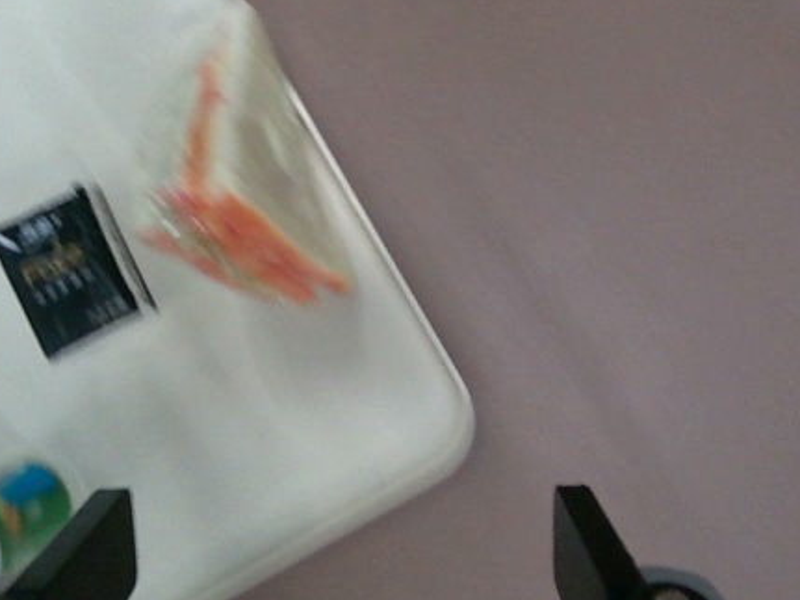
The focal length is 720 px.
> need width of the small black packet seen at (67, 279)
5.6 cm
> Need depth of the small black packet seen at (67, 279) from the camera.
34.7 cm
